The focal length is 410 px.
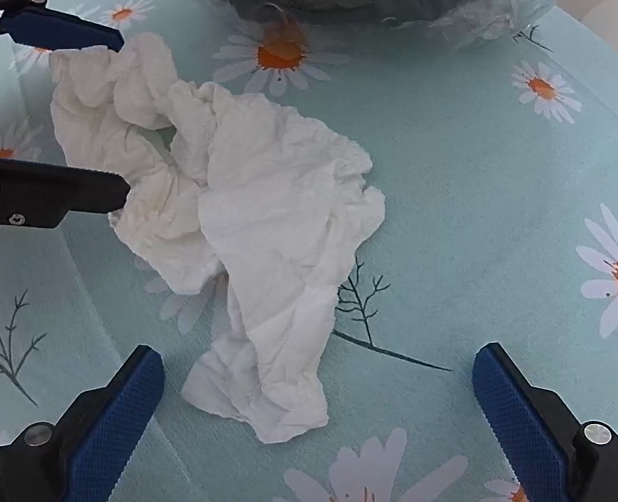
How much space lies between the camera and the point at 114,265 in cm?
13.2

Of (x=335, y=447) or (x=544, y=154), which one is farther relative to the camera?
(x=544, y=154)

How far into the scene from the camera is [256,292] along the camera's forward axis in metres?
0.11

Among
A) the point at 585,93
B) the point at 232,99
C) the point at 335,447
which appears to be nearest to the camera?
the point at 335,447

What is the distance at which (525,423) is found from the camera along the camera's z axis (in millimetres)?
79

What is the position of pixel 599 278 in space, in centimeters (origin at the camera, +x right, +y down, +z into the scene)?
(10.8, 1.1, 12.5)

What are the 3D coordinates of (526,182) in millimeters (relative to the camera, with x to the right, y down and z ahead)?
(85, -26, 143)

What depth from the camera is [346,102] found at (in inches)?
6.29

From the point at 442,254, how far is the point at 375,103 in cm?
7.0

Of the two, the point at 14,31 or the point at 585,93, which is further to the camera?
the point at 585,93

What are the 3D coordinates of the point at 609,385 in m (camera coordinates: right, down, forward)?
(0.105, 0.048, 0.109)

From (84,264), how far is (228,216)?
0.06m

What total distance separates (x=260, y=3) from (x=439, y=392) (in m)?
0.16

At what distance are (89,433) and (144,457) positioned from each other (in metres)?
0.04

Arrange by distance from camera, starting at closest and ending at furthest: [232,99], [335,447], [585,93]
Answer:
[335,447] < [232,99] < [585,93]

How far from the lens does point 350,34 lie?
0.587 feet

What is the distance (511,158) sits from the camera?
0.15 m

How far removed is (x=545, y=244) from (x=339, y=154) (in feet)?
0.27

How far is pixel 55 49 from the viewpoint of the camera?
0.14 meters

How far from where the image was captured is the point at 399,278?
129 millimetres

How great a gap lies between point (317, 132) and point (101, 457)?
11.9 cm

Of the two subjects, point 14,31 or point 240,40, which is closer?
point 14,31

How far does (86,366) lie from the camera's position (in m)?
0.12
